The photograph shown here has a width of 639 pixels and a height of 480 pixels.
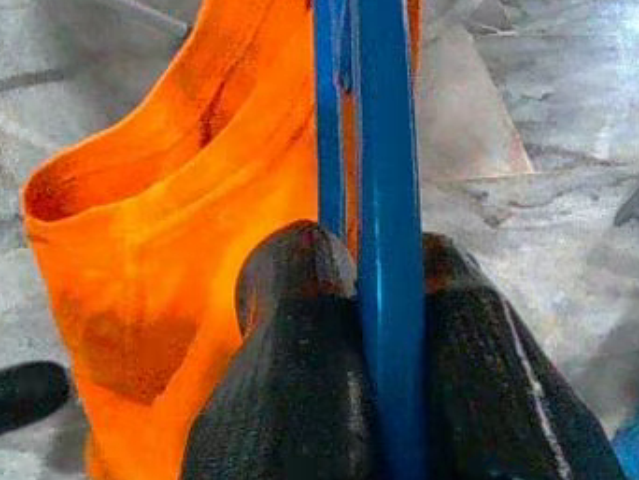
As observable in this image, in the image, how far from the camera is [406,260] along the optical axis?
0.069 m

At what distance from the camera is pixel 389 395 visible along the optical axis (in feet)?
0.215

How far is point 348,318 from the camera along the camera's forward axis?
7.1 cm

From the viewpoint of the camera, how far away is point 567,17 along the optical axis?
1288mm

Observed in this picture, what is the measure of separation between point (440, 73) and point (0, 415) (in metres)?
0.774

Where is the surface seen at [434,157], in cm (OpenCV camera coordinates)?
(16.1, -11.4, 106.6)

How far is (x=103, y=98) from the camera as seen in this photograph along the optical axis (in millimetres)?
1010

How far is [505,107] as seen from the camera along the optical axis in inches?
45.10

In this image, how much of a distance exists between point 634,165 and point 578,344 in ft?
1.102

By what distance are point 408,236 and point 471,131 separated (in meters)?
1.068

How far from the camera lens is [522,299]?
971 millimetres

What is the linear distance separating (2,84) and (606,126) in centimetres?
87.4

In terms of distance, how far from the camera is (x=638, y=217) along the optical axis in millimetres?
1072

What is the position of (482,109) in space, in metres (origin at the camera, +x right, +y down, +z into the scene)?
(0.244, -0.194, 1.134)

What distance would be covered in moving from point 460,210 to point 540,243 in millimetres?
118

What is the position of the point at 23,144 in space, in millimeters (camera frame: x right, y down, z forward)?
(-372, -119, 948)

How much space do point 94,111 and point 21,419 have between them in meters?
0.426

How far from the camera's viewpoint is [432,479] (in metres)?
0.063
